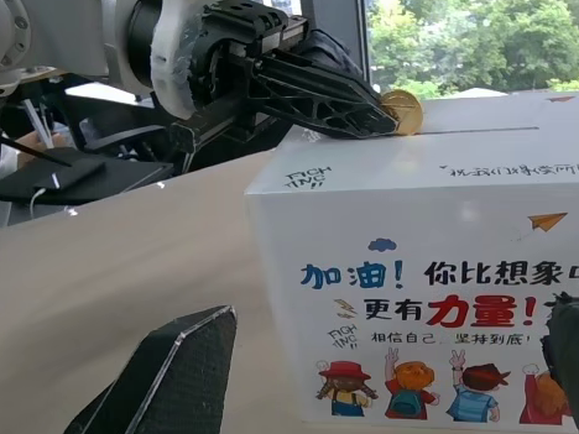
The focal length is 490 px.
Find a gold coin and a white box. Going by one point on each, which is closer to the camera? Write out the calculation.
Gold coin: pixel (398, 102), depth ≈ 23.4 cm
White box: pixel (427, 246), depth ≈ 20.3 cm
Comparison: 20.3 < 23.4
Closer to the camera: white box
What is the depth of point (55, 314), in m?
0.402
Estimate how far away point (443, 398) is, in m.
0.251
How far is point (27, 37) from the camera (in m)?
0.253
